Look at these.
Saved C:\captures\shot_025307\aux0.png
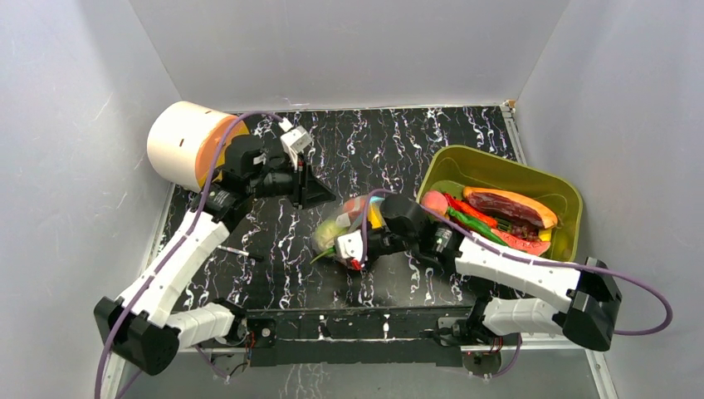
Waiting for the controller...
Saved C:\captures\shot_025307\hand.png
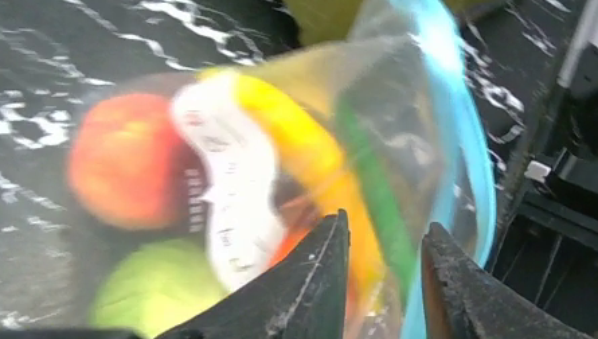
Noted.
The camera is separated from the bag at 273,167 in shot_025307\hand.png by 27.5 cm.
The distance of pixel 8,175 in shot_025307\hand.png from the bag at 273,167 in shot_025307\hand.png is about 20.2 cm.
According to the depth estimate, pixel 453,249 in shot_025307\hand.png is 11.3 cm from the camera.
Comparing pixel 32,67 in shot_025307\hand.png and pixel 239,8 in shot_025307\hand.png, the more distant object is pixel 239,8 in shot_025307\hand.png.
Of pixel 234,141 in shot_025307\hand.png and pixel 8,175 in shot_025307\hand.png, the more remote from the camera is pixel 8,175 in shot_025307\hand.png.
